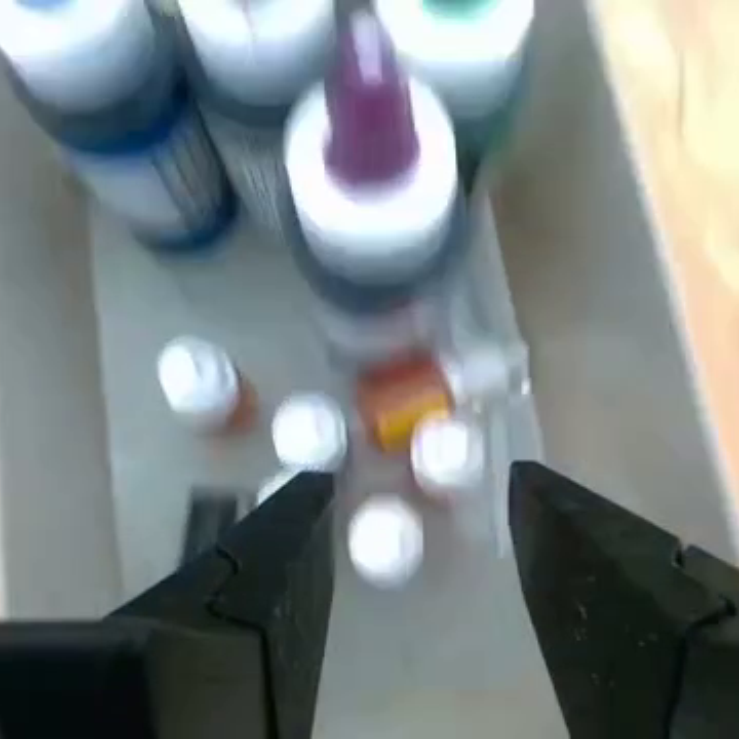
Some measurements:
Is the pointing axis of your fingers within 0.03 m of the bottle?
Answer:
nope
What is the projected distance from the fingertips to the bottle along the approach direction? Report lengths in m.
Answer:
0.008 m in the pointing direction.
